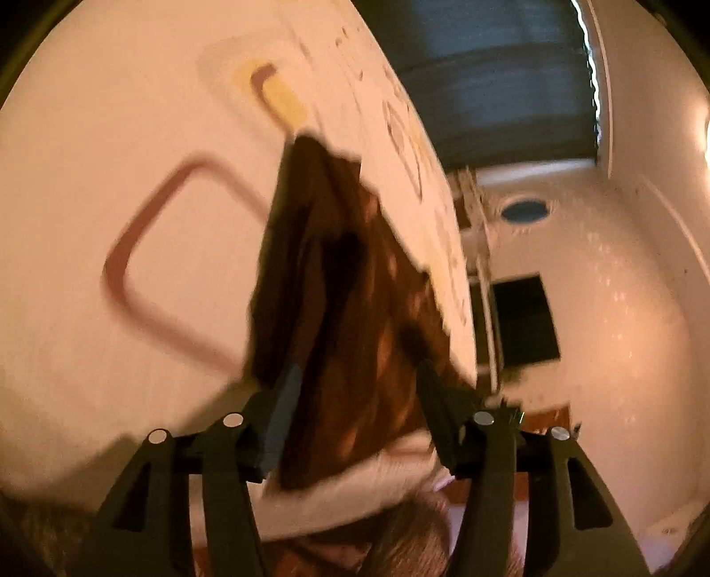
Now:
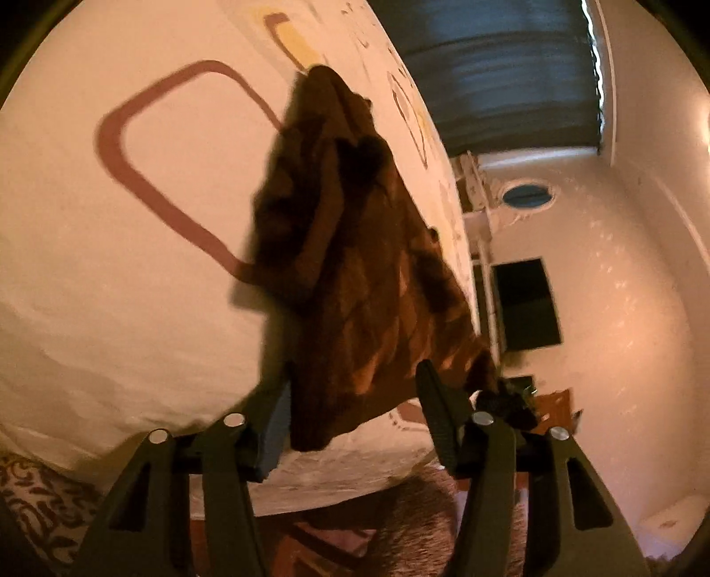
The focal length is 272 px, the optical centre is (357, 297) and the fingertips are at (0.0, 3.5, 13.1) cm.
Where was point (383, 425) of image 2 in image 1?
[371, 464]
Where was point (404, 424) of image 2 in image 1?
[393, 459]
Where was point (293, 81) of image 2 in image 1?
[281, 155]
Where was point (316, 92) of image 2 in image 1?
[302, 173]
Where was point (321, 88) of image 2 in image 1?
[307, 166]
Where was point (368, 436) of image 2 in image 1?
[359, 477]
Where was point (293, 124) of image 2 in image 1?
[281, 212]
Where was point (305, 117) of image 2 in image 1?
[292, 205]
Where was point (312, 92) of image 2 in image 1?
[298, 173]
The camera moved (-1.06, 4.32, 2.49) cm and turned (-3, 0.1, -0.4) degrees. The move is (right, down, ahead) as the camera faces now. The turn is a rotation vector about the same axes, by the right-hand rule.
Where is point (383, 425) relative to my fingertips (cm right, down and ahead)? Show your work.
Same point in image 1: (371, 464)
Lens distortion: too large to triangulate
Estimated depth ≈ 19.9 cm
Right of the camera ≈ 2.1 cm
Down from the camera ≈ 10.3 cm
Offset = (right, down, depth) − fingertips = (2.1, 10.3, 19.9) − (0.0, 3.5, 13.1) = (2.1, 6.8, 6.8) cm
Would the fingertips close on that exact spot? no
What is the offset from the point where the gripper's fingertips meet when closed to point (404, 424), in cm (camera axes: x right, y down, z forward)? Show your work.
Same point in image 1: (393, 459)
Lens distortion: too large to triangulate
Estimated depth ≈ 23.3 cm
Right of the camera ≈ 4.5 cm
Down from the camera ≈ 11.9 cm
Offset = (right, down, depth) − fingertips = (4.5, 11.9, 23.3) − (0.0, 3.5, 13.1) = (4.5, 8.4, 10.2) cm
Would the fingertips close on that exact spot? no
